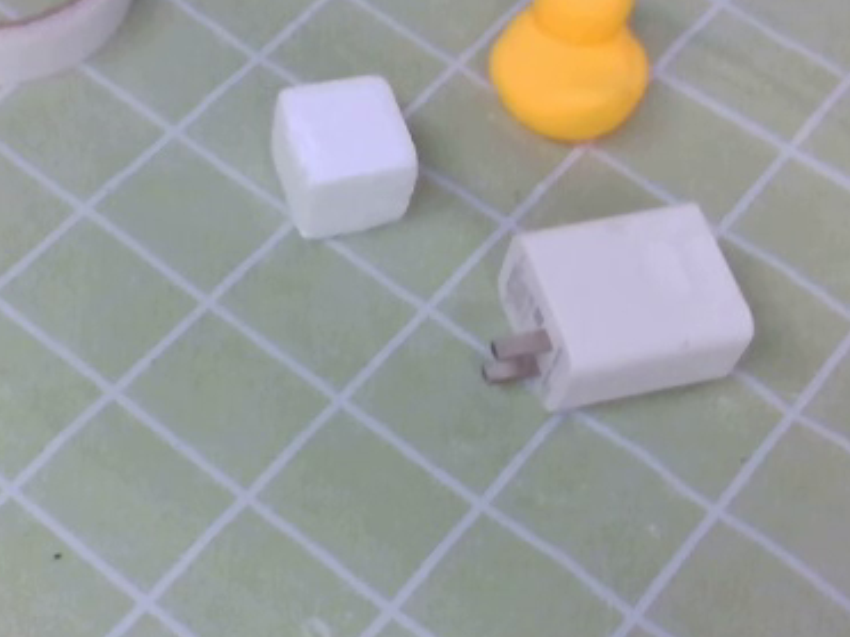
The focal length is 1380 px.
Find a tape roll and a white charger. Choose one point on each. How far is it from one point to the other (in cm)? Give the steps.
Tape roll: pixel (51, 42), depth ~ 42.5 cm
White charger: pixel (624, 304), depth ~ 37.1 cm
Difference in the image plane ~ 18.2 cm
Depth difference = 42.5 - 37.1 = 5.4 cm
Total distance = sqrt(difference in the image plane**2 + depth difference**2) = sqrt(18.2**2 + 5.4**2) = 19.0 cm
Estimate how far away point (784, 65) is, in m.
0.453
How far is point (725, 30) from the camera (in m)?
0.459
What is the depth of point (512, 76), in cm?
42.6
